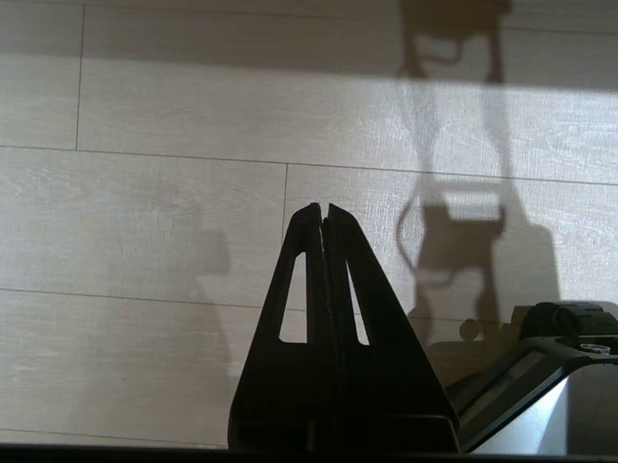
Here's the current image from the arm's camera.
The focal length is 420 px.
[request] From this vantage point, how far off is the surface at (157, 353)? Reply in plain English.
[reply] Roughly 563 mm.
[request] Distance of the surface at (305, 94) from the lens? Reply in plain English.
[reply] Depth: 559 mm.
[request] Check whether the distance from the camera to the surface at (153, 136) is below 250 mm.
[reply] Nope.
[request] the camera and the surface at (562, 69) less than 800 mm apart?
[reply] Yep.
